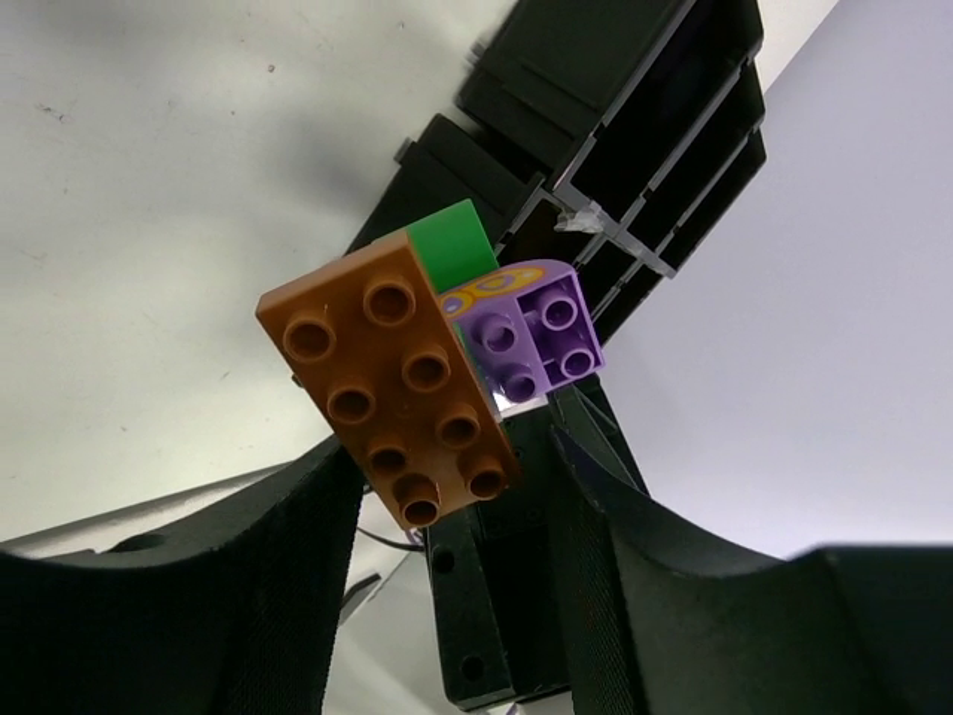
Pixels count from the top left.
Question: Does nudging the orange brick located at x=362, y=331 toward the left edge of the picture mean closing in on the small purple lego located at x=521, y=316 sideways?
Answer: no

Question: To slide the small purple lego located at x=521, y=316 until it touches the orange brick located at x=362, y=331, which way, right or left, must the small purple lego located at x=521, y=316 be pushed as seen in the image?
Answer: left

